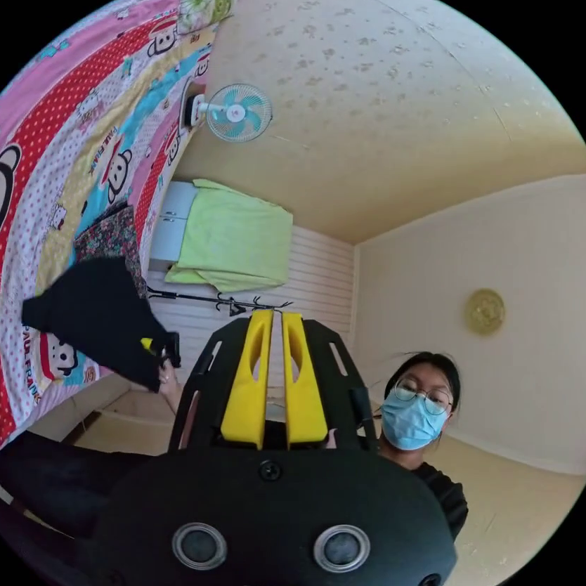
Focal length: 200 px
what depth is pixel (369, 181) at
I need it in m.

1.58

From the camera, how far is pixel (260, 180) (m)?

1.73

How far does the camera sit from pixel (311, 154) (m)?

1.38

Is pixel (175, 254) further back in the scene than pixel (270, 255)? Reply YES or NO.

NO.

